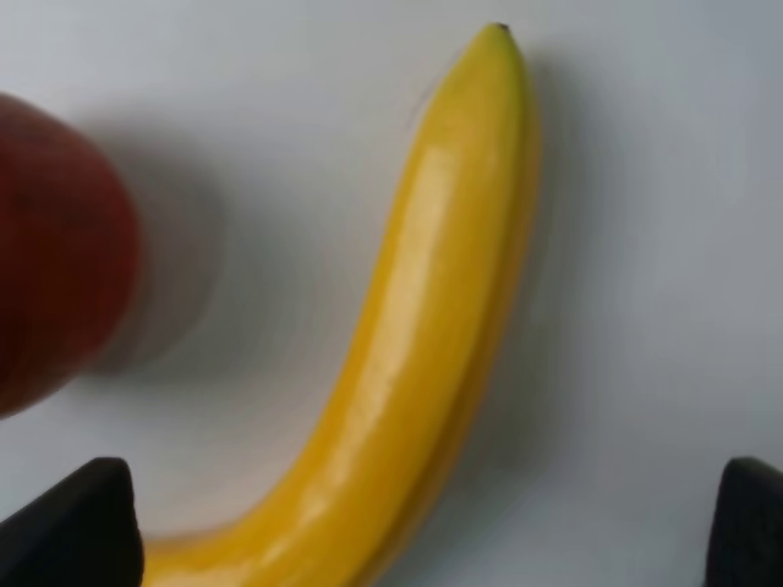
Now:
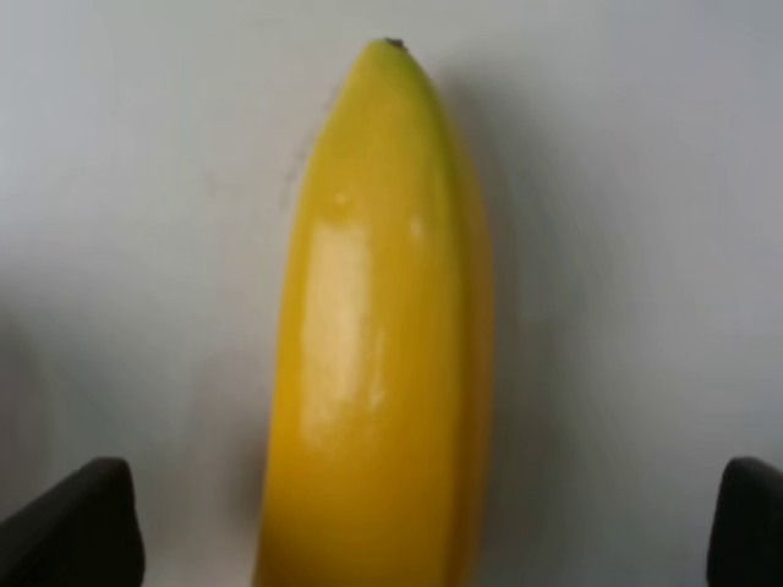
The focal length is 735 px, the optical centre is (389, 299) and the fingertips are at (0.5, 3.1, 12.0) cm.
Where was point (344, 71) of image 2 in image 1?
[464, 41]
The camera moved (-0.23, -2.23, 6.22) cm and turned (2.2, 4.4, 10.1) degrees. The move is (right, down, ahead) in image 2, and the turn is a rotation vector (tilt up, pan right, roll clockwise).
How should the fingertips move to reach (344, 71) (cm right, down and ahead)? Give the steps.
Same point in image 1: (464, 41)
Lens distortion: small, but the point shifts too little to triangulate reliably
Depth ≈ 13.6 cm
Right of the camera = (x - centre x) × depth / focal length = (344 - 389) × 13.6 / 735 = -0.8 cm
Down from the camera = (y - centre y) × depth / focal length = (71 - 299) × 13.6 / 735 = -4.2 cm
From the fingertips = (right, down, depth) - fingertips = (-0.8, -4.2, 13.6) - (0.5, 3.1, 12.0) = (-1.3, -7.3, 1.6) cm
Would closing now pinch that exact spot? no
